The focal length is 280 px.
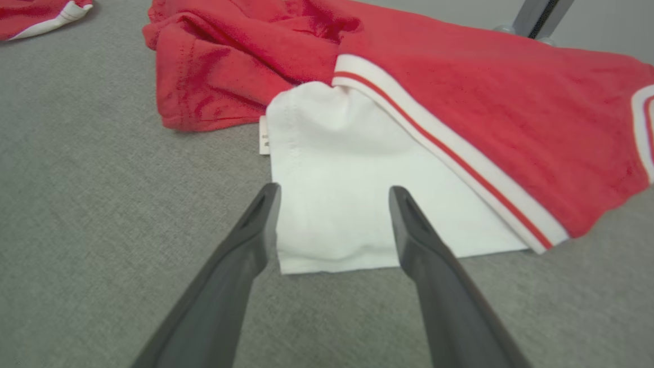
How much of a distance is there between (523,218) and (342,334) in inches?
4.11

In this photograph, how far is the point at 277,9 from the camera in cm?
22.4

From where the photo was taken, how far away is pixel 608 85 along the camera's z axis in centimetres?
16.0

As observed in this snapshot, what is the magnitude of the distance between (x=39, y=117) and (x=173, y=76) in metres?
0.131

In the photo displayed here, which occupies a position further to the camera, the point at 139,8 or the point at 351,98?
the point at 139,8

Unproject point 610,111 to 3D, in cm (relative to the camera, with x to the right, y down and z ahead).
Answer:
(17.1, -4.4, 15.2)

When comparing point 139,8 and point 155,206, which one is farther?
point 139,8

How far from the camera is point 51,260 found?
0.480ft

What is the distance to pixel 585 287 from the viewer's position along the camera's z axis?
0.125m

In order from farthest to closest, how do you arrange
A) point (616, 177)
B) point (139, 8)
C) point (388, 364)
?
point (139, 8) → point (616, 177) → point (388, 364)

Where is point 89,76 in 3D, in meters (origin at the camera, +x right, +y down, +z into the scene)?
(-0.191, -0.087, 0.218)

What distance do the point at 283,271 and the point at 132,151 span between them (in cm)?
12.9

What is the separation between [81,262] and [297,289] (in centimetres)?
11.6

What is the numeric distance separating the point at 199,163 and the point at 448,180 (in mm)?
146

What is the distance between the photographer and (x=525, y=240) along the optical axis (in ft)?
0.438

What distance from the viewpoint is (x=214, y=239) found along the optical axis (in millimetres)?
145

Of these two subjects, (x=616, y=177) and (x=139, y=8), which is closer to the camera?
(x=616, y=177)

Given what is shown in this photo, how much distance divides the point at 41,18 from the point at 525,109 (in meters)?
0.415

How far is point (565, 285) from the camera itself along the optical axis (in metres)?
0.126

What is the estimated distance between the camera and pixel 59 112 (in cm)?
19.9

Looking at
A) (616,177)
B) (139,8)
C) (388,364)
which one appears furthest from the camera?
(139,8)

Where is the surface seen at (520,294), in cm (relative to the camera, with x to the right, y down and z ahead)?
(9.1, 5.2, 12.5)

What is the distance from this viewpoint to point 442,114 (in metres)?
0.153
